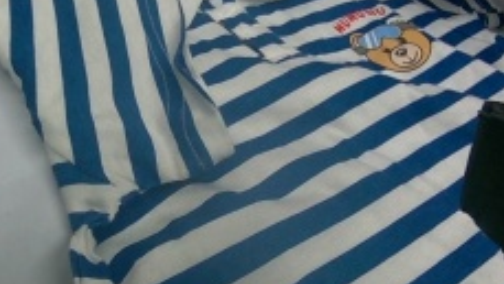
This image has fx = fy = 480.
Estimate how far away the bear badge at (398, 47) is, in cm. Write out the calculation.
True span ≈ 4.0 cm
Endpoints: (353, 47), (430, 47)
Span in pixels = 430 - 353 = 77 px
Depth = focal length * true span / span in pixels = 480 * 4.0 / 77 = 24.9 cm
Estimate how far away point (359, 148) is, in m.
0.191
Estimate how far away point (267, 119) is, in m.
0.193
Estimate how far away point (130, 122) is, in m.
0.168
